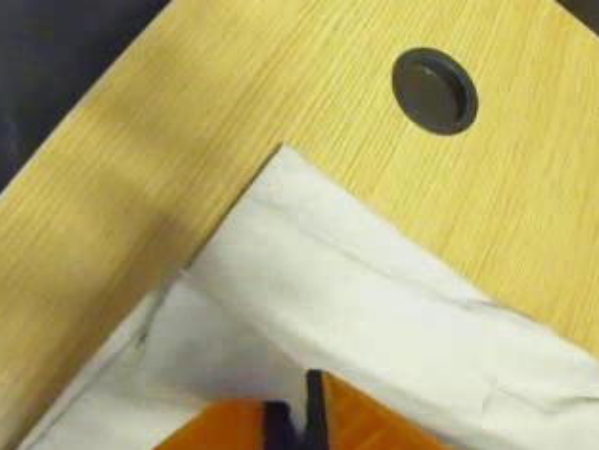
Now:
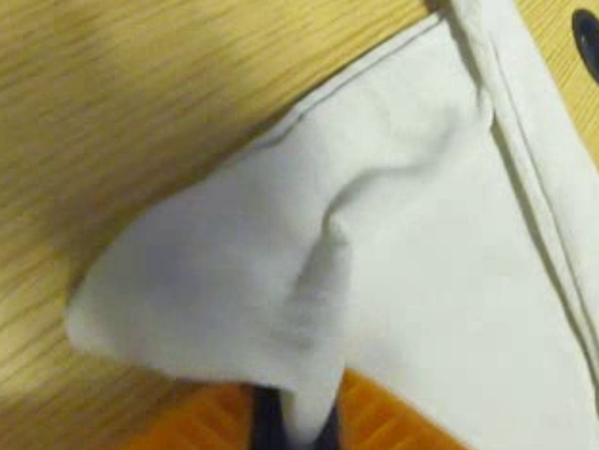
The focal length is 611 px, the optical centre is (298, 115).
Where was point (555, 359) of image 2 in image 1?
out of view
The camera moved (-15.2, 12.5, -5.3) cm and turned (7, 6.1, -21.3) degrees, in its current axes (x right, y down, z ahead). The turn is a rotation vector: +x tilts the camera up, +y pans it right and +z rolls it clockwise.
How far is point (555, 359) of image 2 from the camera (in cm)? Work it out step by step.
In image 1: out of view, so can't triangulate
Depth by eye ~ 22.3 cm
